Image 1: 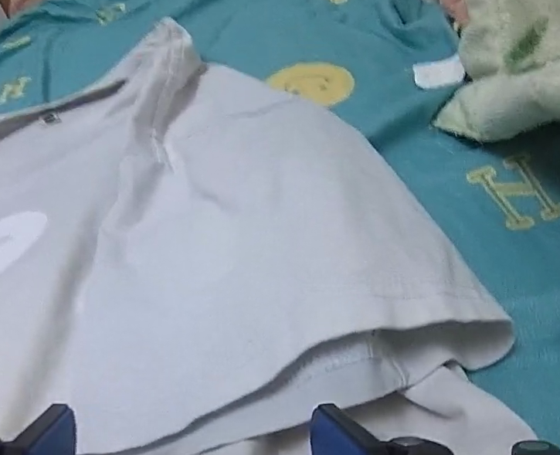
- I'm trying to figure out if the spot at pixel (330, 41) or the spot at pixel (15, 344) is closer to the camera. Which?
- The spot at pixel (15, 344)
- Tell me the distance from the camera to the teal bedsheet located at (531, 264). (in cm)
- About 25.1 cm
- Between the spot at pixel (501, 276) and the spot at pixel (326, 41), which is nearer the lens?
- The spot at pixel (501, 276)
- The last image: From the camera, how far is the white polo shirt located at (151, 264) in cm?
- About 27.0 cm
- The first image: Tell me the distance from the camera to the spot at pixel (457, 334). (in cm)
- About 20.0 cm
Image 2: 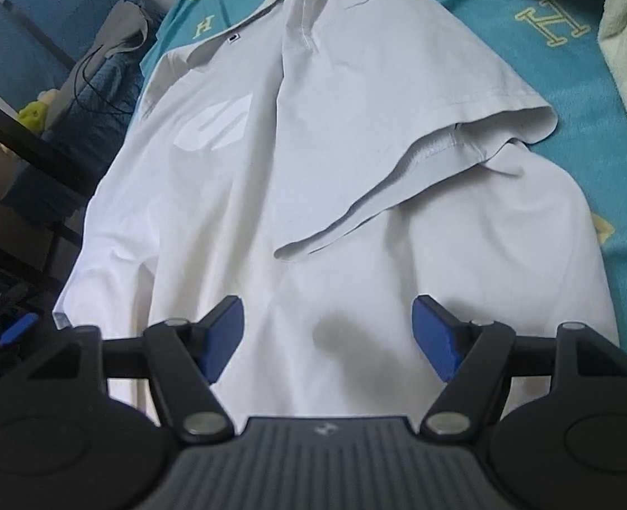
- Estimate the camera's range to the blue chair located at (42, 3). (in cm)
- About 96.6 cm
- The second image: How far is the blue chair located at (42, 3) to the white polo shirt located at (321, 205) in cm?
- About 139.8 cm
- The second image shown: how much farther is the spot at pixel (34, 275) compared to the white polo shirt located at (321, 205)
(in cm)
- About 110.1 cm
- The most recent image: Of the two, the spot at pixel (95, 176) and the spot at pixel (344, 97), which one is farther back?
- The spot at pixel (95, 176)
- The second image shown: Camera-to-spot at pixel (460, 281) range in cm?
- About 17.7 cm
